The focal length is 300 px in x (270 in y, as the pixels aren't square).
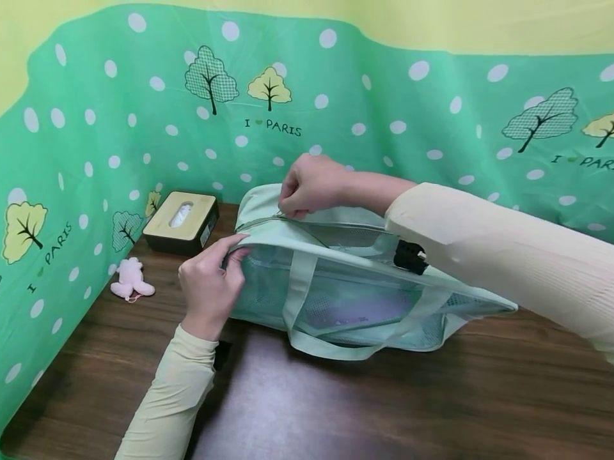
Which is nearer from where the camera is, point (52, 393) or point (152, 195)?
point (52, 393)

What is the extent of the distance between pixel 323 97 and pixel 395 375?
52.5 centimetres

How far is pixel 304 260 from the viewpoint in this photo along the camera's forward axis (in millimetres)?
348

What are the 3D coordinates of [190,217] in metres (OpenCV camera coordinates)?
(-0.252, -0.029, 0.621)

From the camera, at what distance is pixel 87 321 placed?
1.598 feet

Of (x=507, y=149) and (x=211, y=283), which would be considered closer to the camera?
(x=211, y=283)

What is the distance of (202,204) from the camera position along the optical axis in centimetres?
65.3

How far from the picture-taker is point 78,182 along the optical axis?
1.335ft

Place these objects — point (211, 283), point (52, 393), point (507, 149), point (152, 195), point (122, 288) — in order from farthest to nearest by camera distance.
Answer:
point (152, 195) > point (507, 149) > point (122, 288) > point (52, 393) > point (211, 283)

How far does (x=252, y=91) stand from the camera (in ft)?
1.725

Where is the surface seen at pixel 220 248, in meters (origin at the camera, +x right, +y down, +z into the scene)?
(-0.100, 0.024, 0.333)

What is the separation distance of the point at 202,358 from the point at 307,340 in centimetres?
18.1

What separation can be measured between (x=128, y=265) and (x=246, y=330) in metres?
0.283

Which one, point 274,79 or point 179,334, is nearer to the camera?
point 179,334

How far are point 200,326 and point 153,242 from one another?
358 millimetres

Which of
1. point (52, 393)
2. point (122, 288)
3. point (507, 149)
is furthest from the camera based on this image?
point (507, 149)

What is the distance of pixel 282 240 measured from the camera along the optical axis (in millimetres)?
346

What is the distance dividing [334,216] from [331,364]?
0.265 meters

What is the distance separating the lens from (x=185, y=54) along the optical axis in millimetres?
482

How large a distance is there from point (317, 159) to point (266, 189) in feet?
0.366

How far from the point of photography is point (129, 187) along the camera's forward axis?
0.588 meters

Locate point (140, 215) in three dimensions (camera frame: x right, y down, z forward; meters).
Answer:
(-0.386, -0.037, 0.651)

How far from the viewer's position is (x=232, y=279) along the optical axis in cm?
34.0
